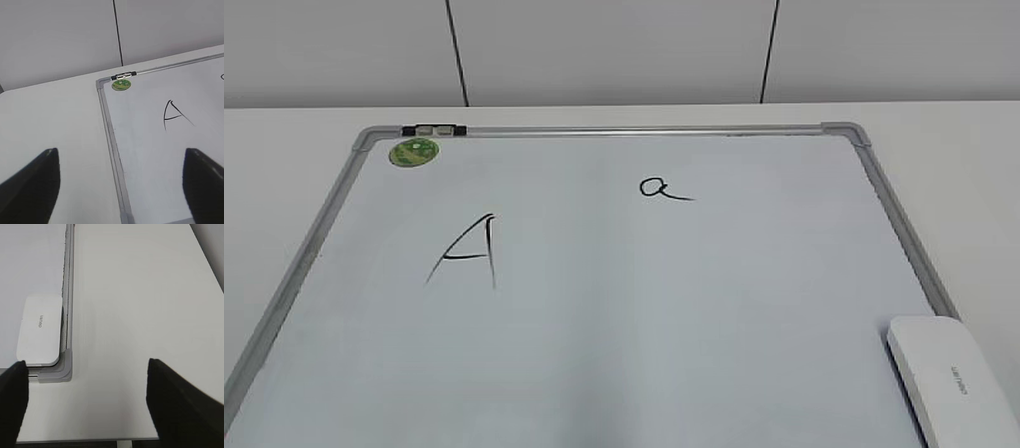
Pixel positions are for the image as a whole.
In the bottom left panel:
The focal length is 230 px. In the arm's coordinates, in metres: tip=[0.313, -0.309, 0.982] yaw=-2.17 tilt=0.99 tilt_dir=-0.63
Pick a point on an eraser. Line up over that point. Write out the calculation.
Eraser: at (40, 329)
Spot straight below the gripper: (78, 432)
Gap right in the image ≈ -0.059 m
Gap up in the image ≈ 0.138 m
Image right, in the arm's axes = (cos(yaw), sin(yaw)) = (cos(-2.17), sin(-2.17)) = (-0.564, -0.826)
Image up, in the arm's axes = (-sin(yaw), cos(yaw)) = (0.826, -0.564)
Move = gap right · image right + gap up · image up = -0.059 · (-0.564, -0.826) + 0.138 · (0.826, -0.564) = (0.147, -0.029) m
Target = tip + move = (0.313, -0.309) + (0.147, -0.029) = (0.460, -0.338) m
Length of the move = √(0.147² + (-0.029)²) = 0.150 m
Lined up already (within 0.02 m)? 0.150 ≥ 0.02, so no
